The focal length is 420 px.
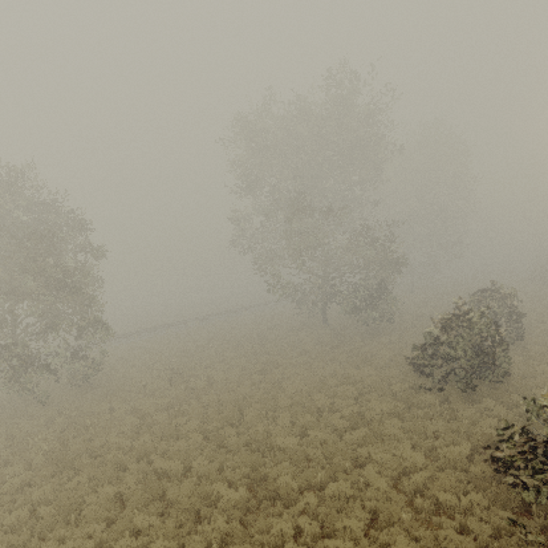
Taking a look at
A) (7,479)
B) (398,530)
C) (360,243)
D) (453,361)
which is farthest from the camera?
(360,243)

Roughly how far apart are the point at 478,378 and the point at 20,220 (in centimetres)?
2233

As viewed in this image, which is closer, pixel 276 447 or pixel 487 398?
pixel 276 447

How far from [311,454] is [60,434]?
10.1 meters

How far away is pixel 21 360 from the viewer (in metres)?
18.4

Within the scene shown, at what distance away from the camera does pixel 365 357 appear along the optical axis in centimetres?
2176

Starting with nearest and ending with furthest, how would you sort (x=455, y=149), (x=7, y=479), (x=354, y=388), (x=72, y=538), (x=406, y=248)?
(x=72, y=538) → (x=7, y=479) → (x=354, y=388) → (x=455, y=149) → (x=406, y=248)

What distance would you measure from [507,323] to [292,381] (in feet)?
41.4

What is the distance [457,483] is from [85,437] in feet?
42.4

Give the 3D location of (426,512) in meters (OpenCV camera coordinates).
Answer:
(3.51, 5.50, 9.14)

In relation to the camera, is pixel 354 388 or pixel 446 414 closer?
pixel 446 414

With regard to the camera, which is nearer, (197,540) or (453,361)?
(197,540)

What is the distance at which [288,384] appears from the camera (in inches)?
751

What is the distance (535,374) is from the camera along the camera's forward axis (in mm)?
17140

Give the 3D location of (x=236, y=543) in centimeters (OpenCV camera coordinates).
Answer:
(-79, 578, 835)

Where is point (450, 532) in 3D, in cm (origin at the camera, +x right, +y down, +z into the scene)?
(355, 521, 795)

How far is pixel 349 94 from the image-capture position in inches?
1164
